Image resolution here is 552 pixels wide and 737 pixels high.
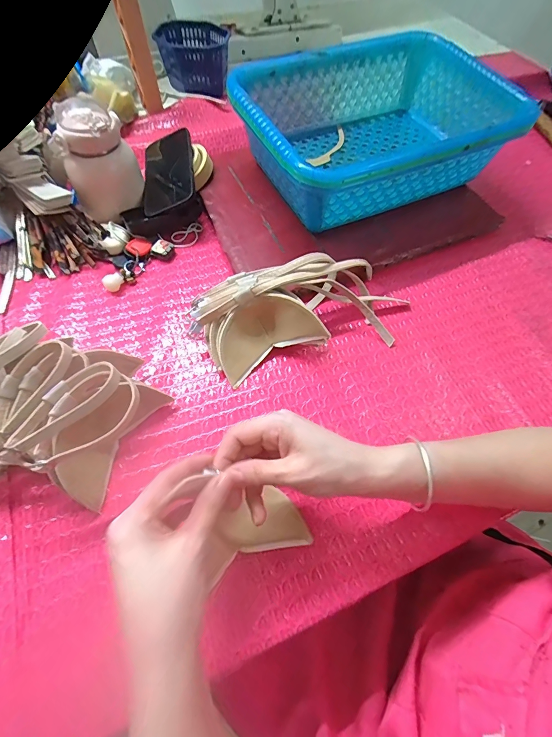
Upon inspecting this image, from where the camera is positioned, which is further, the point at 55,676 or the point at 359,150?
the point at 359,150

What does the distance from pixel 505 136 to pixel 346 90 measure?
275 mm

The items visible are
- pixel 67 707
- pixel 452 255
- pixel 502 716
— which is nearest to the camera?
pixel 502 716

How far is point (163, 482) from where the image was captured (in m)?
0.223

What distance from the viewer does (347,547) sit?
1.027ft

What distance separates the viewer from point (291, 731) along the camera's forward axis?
338 mm

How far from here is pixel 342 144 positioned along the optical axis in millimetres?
565

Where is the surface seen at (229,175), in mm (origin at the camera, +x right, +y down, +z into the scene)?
(-74, -305, 548)

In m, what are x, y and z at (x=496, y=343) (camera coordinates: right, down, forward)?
(0.269, -0.030, 0.424)

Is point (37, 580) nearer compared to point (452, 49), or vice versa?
point (37, 580)

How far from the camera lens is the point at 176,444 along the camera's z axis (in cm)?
35.5

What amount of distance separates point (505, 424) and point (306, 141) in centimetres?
50.8

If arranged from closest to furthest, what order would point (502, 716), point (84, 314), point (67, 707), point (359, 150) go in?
1. point (502, 716)
2. point (67, 707)
3. point (84, 314)
4. point (359, 150)

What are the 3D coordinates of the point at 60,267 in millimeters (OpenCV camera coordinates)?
(-282, -133, 455)

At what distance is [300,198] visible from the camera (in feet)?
1.438

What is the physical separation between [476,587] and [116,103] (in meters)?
0.803

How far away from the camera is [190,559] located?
7.71 inches

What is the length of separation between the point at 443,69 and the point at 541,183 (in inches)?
9.72

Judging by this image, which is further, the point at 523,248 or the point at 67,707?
the point at 523,248

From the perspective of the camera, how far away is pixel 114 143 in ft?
1.467

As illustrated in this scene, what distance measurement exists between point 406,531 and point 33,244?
1.840ft

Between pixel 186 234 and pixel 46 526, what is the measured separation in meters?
0.399

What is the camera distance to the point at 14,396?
1.034ft
